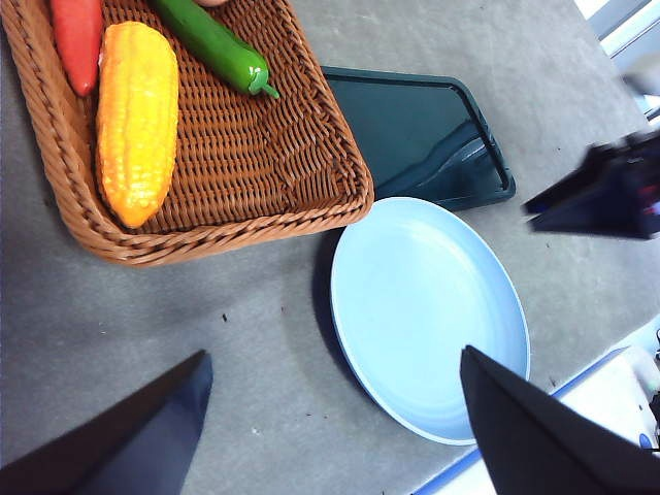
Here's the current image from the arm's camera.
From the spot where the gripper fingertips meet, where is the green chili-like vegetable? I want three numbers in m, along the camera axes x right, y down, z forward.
[-0.090, -0.179, 0.225]
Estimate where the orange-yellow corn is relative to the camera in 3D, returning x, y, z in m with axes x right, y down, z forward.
[-0.113, -0.074, 0.267]
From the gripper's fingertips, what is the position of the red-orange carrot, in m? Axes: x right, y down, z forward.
[-0.163, -0.162, 0.169]
